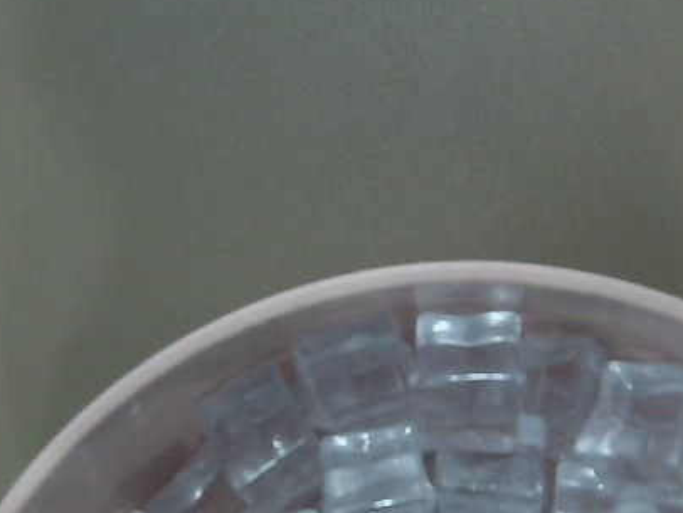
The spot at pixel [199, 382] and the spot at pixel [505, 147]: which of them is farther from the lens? The spot at pixel [505, 147].
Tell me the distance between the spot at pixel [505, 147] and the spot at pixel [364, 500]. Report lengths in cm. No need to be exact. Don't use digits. Eleven centimetres.
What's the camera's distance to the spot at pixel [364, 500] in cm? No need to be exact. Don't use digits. Sixteen centimetres.
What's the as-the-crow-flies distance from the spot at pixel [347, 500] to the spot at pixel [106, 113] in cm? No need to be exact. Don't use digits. Fourteen centimetres.
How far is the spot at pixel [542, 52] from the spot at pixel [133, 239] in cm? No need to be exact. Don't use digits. Thirteen centimetres.
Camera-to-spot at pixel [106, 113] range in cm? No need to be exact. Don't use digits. Twenty-four centimetres.
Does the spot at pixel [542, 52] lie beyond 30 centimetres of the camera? No.
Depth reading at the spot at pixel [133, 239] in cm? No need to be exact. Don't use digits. Twenty-four centimetres.
